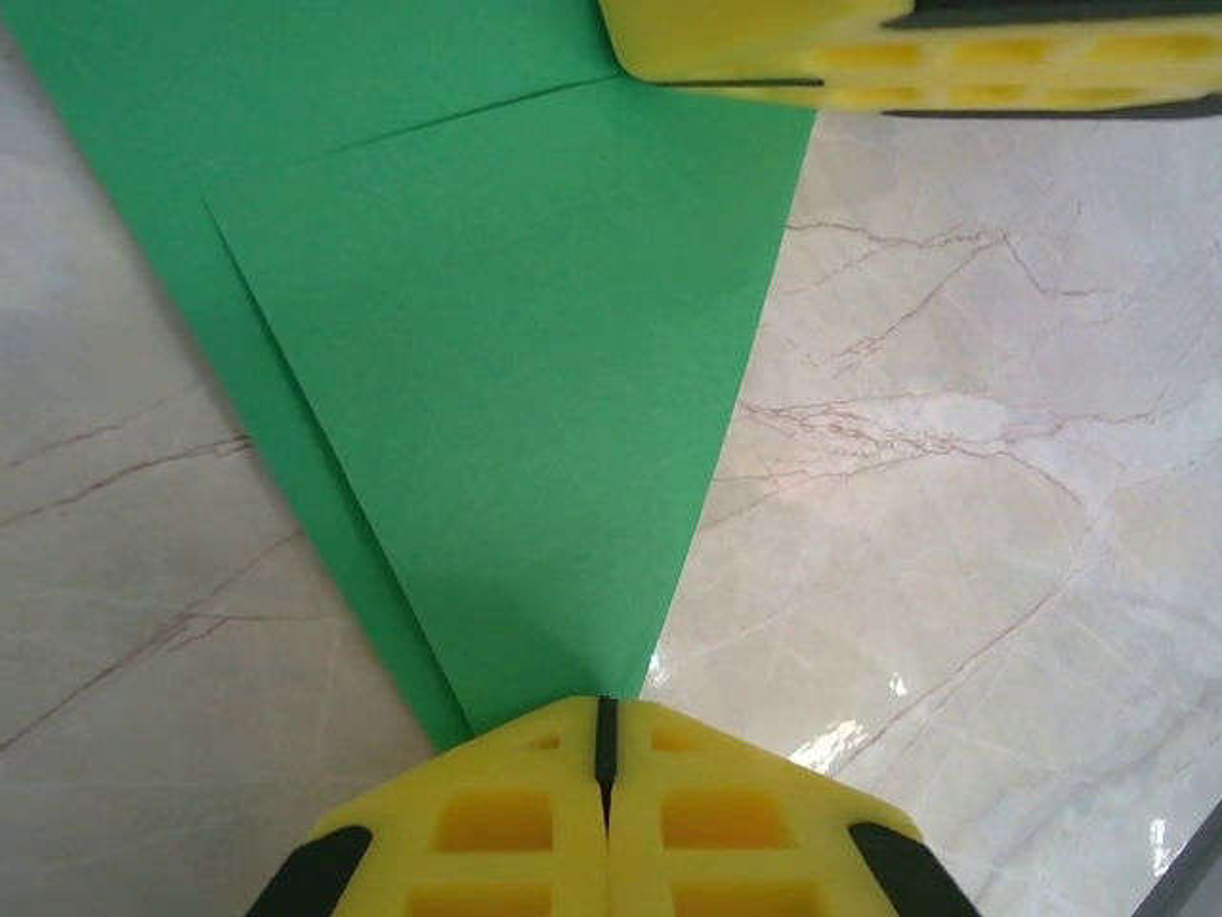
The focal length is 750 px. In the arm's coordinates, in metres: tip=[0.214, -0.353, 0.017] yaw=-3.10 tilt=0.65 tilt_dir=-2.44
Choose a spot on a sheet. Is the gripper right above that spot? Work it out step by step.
Sheet: at (516, 363)
Spot straight below the gripper: (595, 736)
Offset right in the image ≈ -0.011 m
Offset up in the image ≈ 0.047 m
Image right, in the arm's axes = (cos(yaw), sin(yaw)) = (cos(-3.10), sin(-3.10)) = (-0.999, -0.042)
Image up, in the arm's axes = (-sin(yaw), cos(yaw)) = (0.042, -0.999)
Move = offset right · image right + offset up · image up = -0.011 · (-0.999, -0.042) + 0.047 · (0.042, -0.999) = (0.013, -0.046) m
New position = tip + move = (0.214, -0.353) + (0.013, -0.046) = (0.227, -0.399) m
Length of the move = √(0.013² + (-0.046)²) = 0.048 m
Lined up (within 0.02 m)? 0.048 ≥ 0.02, so no
